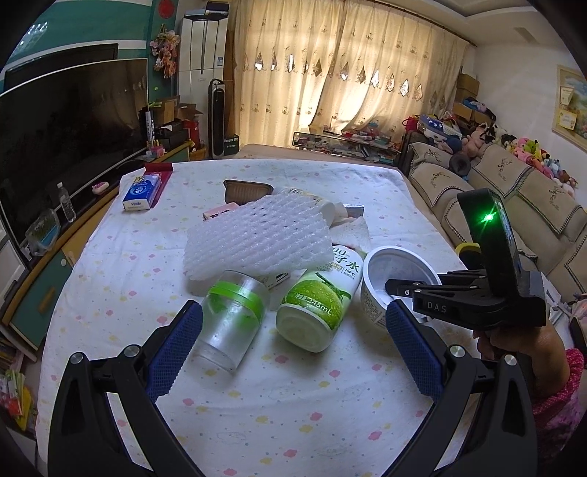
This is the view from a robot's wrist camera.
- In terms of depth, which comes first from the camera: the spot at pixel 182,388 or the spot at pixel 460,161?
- The spot at pixel 182,388
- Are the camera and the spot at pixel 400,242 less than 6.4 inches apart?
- Nope
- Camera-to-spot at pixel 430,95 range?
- 79 inches
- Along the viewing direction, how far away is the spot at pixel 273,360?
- 7 inches
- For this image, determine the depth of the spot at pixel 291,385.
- 6 inches
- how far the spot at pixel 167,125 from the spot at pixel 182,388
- 82 inches
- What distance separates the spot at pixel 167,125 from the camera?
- 62 inches
